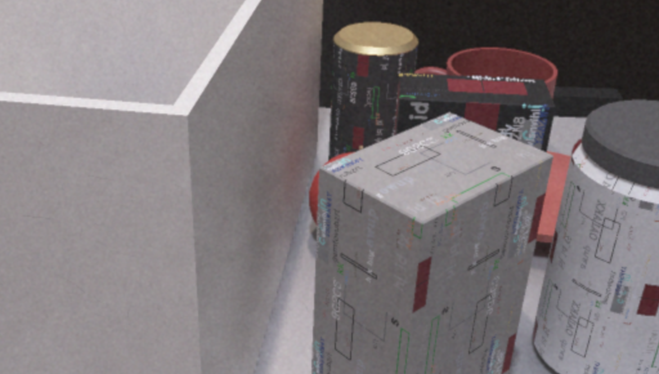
**Question:** Which is further into the scene, the spot at column 590, row 206 or the box seen at column 421, row 285?
**Answer:** That's the spot at column 590, row 206.

**Question:** Need the farther of the spot at column 588, row 243 and the spot at column 31, row 150 from the camera.
**Answer:** The spot at column 588, row 243 is the more distant one.

**Question:** What is the true 3D distance from the jar seen at column 640, row 243 to the spot at column 317, row 295? Answer in millimetres.
**Answer:** About 165 mm, straight-line.

**Question:** At what distance from the camera does the jar seen at column 640, row 243 appear? Answer in millimetres.
**Answer:** Somewhere near 424 mm.

**Question:** In the actual world, the can seen at column 367, row 83 is how far from the spot at column 252, row 276? Answer in millimetres.
**Answer:** Approximately 235 mm.

**Question:** From where this photo was taken, how far away is the can seen at column 367, row 83? Answer in millimetres.
**Answer:** Its depth is about 629 mm.

**Question:** The spot at column 317, row 295 nearer to the lens than the spot at column 560, row 173?
**Answer:** yes

**Question:** Distance of the spot at column 252, row 276 from camera < 1000 mm?
**Answer:** yes

